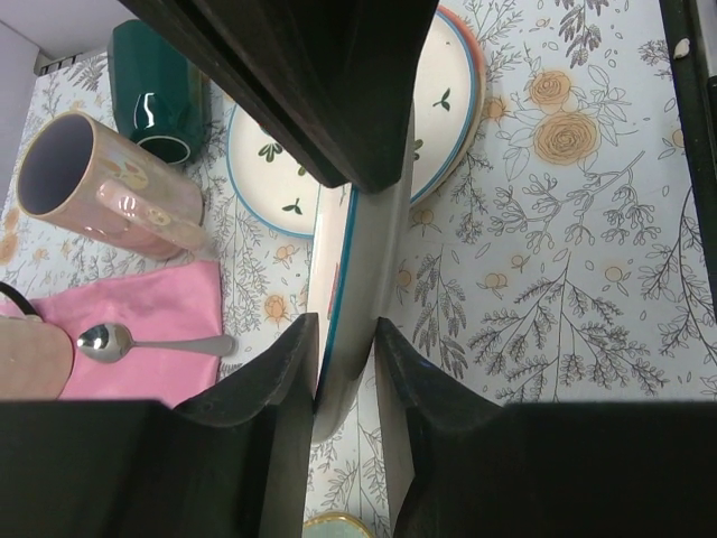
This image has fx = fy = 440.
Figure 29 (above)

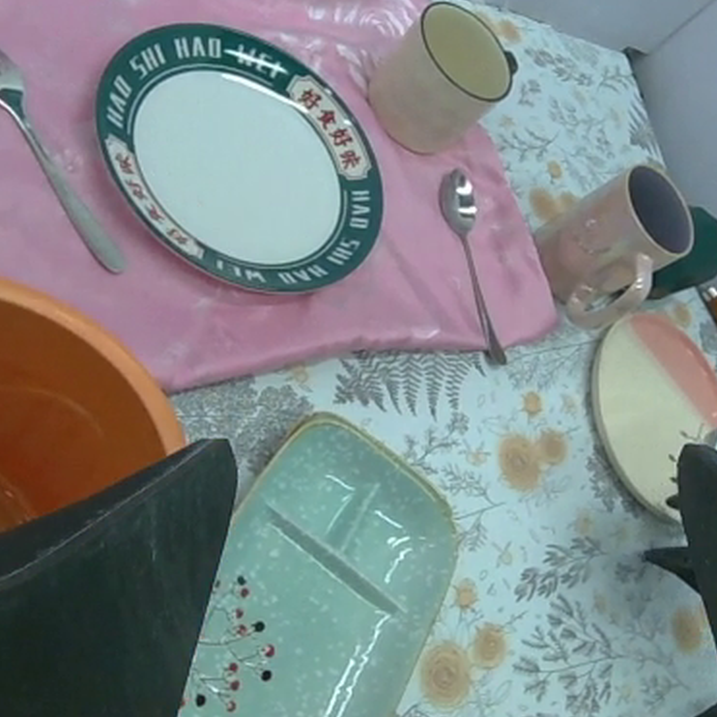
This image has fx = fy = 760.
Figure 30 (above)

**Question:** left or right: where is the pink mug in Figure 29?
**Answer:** left

